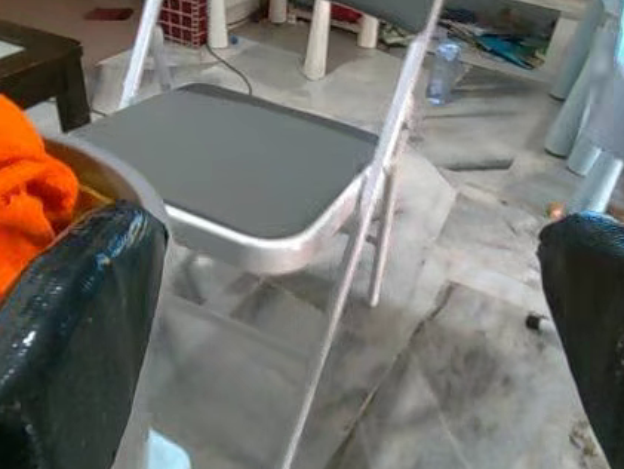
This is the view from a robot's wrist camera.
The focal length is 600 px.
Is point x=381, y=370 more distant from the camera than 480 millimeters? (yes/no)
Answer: Yes.
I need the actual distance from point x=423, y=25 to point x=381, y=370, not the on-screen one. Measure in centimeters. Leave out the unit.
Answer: 61.7
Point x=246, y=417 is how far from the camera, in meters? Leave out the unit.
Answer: 1.004
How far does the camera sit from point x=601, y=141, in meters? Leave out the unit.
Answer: 0.338
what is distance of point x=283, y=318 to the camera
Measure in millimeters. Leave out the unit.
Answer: 1181
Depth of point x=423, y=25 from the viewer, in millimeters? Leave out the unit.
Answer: 798
